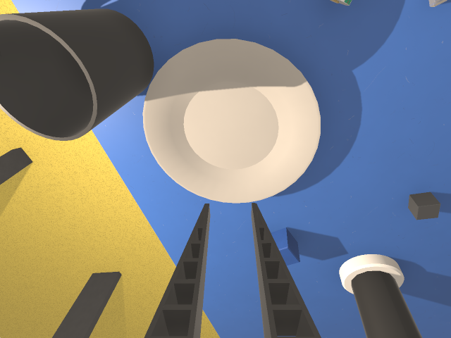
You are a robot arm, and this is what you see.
1. Operator question: is pixel (436, 149) to the gripper's left in this view?
A. No
B. Yes
A. No
2. alignment move for the plate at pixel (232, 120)?
right by 3 mm, up by 13 mm
3. How far above or below the gripper's pointing line is the cube at pixel (287, 246) in the wrist camera image?
A. up by 160 mm
B. down by 160 mm
B. down by 160 mm
4. Sideways adjustment for the block at pixel (423, 205)?
A. left by 232 mm
B. right by 232 mm
B. right by 232 mm
5. Give the horizontal offset in the image from the fingertips to the mug.
A. left by 169 mm
B. right by 169 mm
A. left by 169 mm
